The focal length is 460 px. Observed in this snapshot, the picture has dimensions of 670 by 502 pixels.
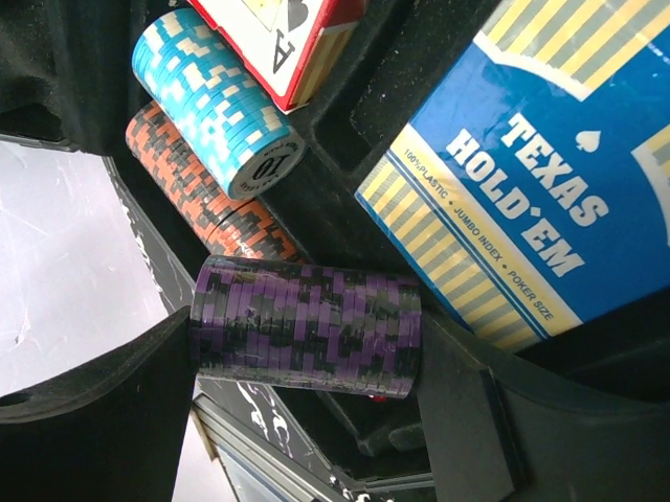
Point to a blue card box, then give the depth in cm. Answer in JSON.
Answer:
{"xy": [580, 178], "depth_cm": 9.5}

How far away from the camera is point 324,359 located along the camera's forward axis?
5.05 inches

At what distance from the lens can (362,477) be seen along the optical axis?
0.19 metres

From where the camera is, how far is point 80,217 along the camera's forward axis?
0.42 m

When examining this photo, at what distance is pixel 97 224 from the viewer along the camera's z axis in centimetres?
43.2

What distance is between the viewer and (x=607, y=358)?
10.0 centimetres

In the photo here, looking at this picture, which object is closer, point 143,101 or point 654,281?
point 654,281

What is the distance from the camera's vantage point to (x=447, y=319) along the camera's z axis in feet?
0.40

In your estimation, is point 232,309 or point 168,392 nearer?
point 168,392

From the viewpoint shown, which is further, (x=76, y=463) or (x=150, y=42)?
(x=150, y=42)

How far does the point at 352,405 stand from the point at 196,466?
1.452 ft

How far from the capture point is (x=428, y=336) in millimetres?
121

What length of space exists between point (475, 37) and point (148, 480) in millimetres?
115

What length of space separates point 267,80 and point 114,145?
11.7cm

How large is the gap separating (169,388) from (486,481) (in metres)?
0.07

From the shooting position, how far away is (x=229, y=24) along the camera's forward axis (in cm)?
15.0

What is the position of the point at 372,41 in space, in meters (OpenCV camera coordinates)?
(0.011, -0.061, 0.132)

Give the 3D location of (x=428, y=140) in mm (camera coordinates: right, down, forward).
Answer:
(23, -28, 116)
